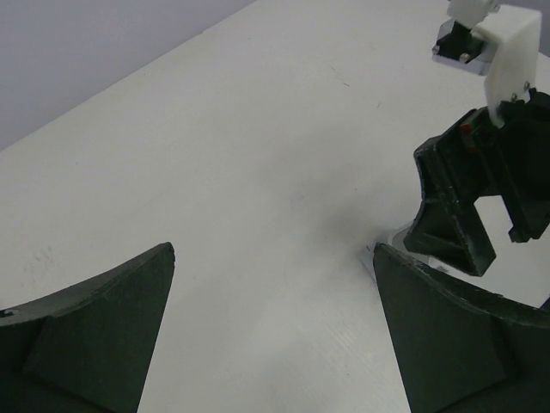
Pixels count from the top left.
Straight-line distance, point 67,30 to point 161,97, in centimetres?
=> about 15.8 cm
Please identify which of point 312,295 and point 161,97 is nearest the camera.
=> point 312,295
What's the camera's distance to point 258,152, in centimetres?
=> about 52.0 cm
